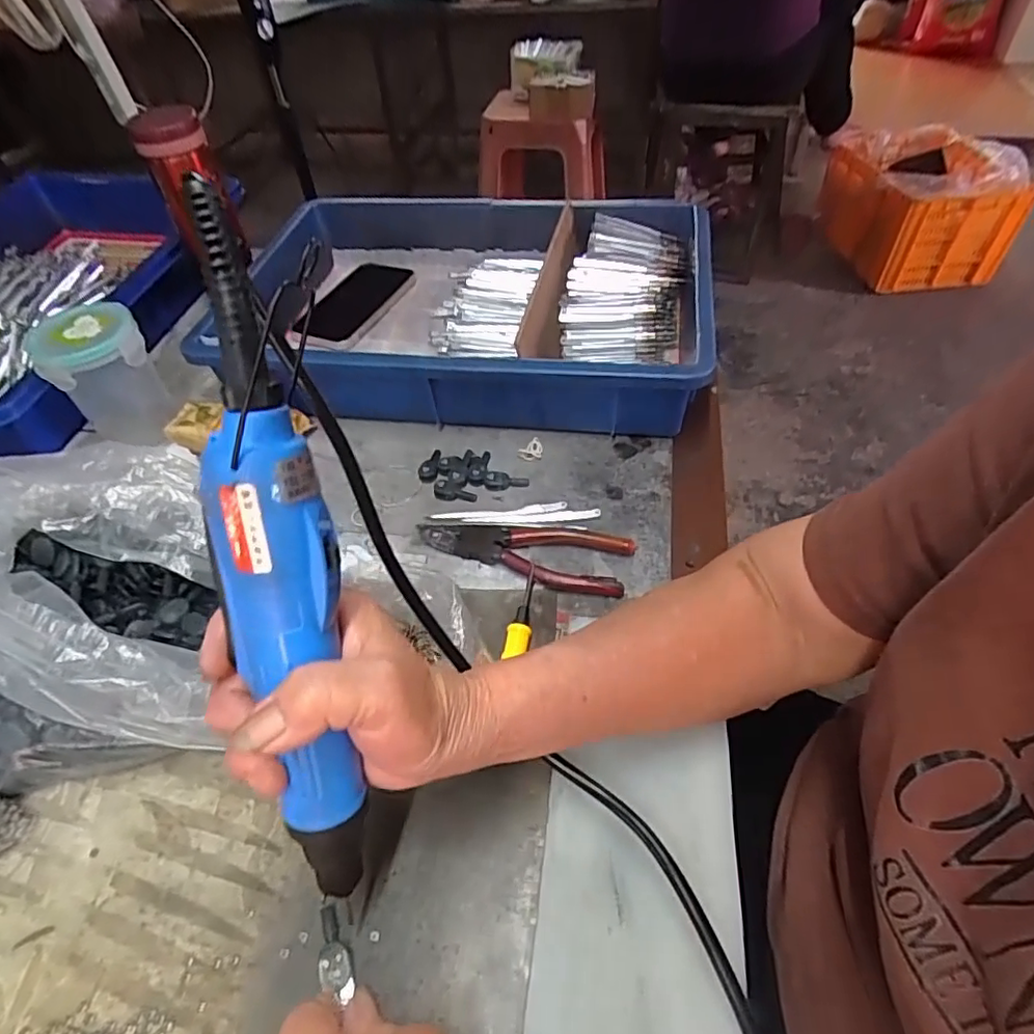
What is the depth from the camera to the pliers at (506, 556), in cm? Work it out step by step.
Edges: (417, 528), (632, 555)
True size across the line of sight ≈ 15.6 cm
Size in pixels = sqrt((632 - 417)^2 + (555 - 528)^2) = 217 px
Focal length ≈ 620 px
Depth = focal length * true size / size in pixels = 620 * 15.6 / 217 = 44.6 cm
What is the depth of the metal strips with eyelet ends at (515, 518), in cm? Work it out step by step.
Edges: (431, 523), (601, 511)
True size across the line of sight ≈ 12.9 cm
Size in pixels = sqrt((601 - 431)^2 + (523 - 511)^2) = 170 px
Depth = focal length * true size / size in pixels = 620 * 12.9 / 170 = 47.0 cm
